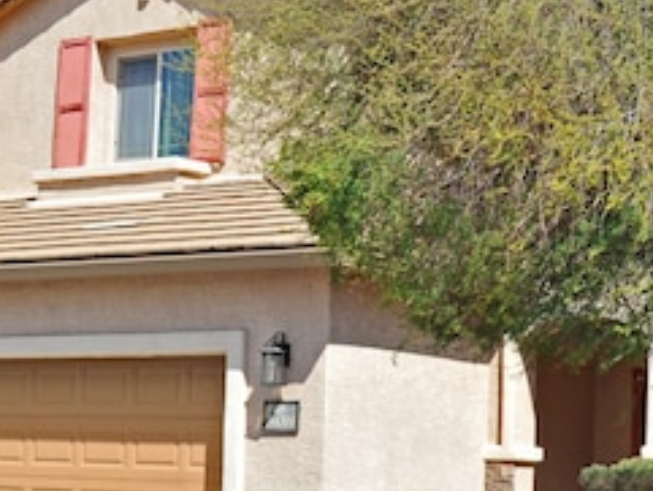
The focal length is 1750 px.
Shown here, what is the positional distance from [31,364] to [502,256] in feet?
30.6

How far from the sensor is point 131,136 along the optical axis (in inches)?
710

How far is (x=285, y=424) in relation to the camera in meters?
14.7

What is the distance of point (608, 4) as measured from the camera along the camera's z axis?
307 inches

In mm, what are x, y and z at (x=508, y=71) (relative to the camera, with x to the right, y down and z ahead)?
(813, -779, 7852)

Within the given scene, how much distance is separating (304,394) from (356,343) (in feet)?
2.04

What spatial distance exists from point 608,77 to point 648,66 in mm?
186

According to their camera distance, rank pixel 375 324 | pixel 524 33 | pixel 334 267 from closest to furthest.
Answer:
pixel 524 33 < pixel 334 267 < pixel 375 324

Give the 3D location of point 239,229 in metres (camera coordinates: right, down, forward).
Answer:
(-0.74, -0.14, 15.23)

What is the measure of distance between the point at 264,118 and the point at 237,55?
0.50 m

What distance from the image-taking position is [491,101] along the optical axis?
7821 millimetres

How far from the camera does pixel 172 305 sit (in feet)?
51.4

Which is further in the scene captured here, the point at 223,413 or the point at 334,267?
the point at 223,413

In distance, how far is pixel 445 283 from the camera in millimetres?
8769

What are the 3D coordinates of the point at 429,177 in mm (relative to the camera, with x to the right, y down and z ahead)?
(491, -324, 8389)

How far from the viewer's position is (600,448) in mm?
18108

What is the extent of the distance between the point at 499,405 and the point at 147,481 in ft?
10.8

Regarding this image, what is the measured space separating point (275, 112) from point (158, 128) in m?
8.44

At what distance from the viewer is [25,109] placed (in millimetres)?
18746

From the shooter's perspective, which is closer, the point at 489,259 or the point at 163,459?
the point at 489,259

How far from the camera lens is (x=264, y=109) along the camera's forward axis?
31.5 feet

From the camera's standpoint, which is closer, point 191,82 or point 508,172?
point 508,172

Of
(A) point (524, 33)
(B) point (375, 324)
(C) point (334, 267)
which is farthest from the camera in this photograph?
(B) point (375, 324)
